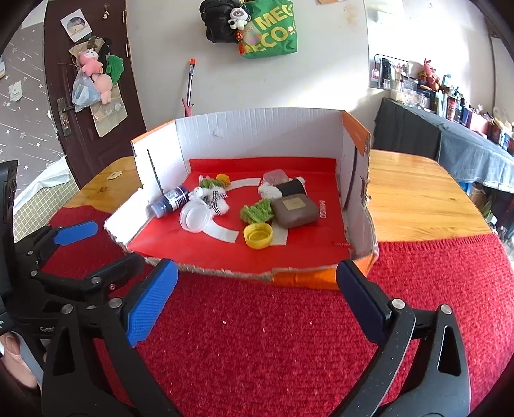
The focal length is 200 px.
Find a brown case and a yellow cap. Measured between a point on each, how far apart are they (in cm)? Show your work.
Brown case: at (295, 212), depth: about 21.2 cm
Yellow cap: at (258, 235), depth: about 21.4 cm
Offset across the image: about 4.7 cm
Depth offset = 21.4 - 21.2 = 0.2 cm
Total distance = sqrt(offset across the image^2 + depth offset^2) = sqrt(4.7^2 + 0.2^2) = 4.7 cm
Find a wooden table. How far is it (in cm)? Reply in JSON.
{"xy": [414, 205], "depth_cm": 23.3}
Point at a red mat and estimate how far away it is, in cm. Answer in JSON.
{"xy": [257, 337], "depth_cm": 13.2}
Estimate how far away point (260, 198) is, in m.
0.273
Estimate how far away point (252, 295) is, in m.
0.163
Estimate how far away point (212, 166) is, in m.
0.339
